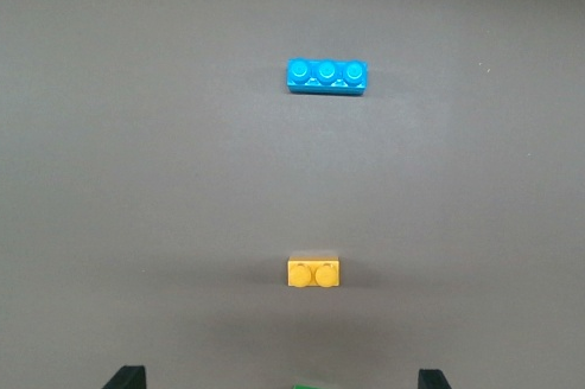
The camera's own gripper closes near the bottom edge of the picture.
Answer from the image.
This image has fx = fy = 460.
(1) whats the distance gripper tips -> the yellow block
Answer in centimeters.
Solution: Looks like 39cm.
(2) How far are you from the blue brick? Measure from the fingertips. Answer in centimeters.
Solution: Roughly 43cm.
